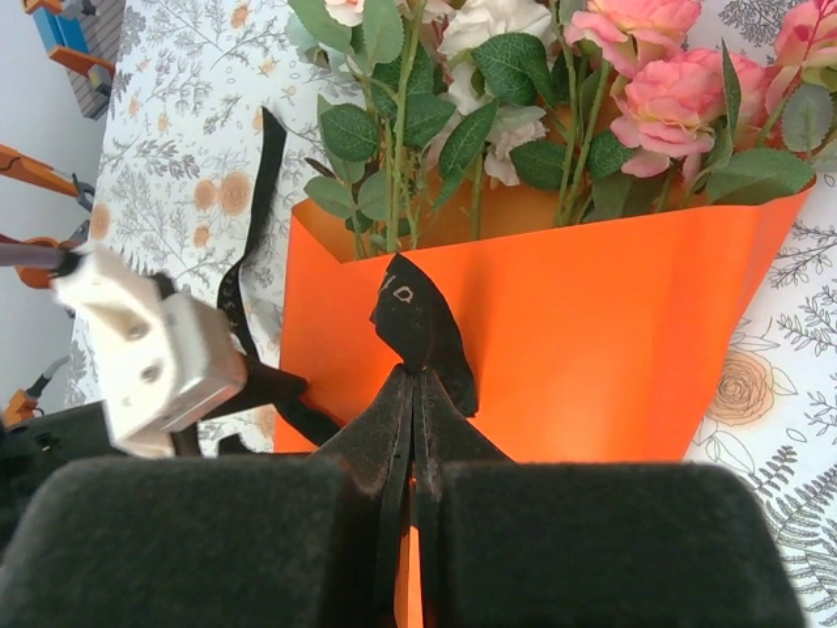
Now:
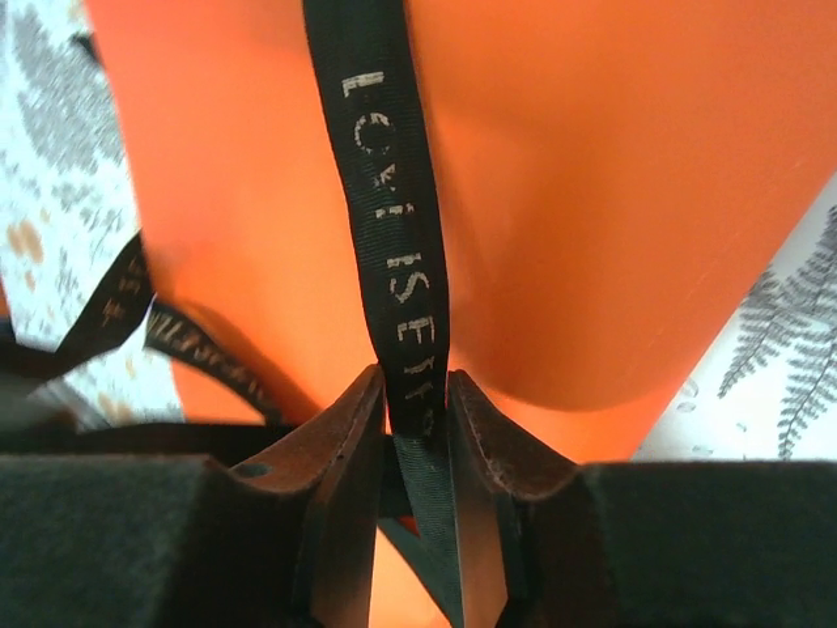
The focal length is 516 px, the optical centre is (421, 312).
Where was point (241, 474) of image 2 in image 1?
on the gripper
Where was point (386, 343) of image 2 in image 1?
moved
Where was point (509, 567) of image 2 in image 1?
on the gripper
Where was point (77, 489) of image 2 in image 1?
on the gripper
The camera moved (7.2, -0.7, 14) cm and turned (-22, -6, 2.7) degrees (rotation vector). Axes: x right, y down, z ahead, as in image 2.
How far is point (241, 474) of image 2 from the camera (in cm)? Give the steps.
Same point in image 1: it moves with the camera, so can't triangulate
Depth by eye ≈ 7.2 cm
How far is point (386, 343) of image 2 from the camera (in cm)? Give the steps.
Same point in image 1: it moved, so can't triangulate
Depth by eye ≈ 13.6 cm
